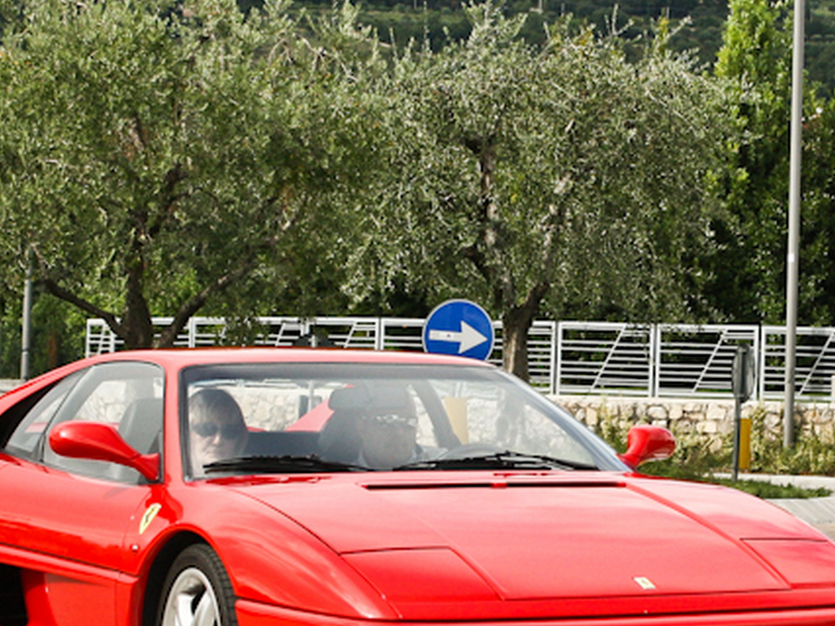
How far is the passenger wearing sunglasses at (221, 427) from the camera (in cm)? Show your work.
Endpoints: (204, 387), (204, 468)
True span ≈ 25.3 cm
Span in pixels = 468 - 387 = 81 px
Focal length ≈ 2130 px
Depth = focal length × true span / span in pixels = 2130 × 25.3 / 81 = 665.3 cm
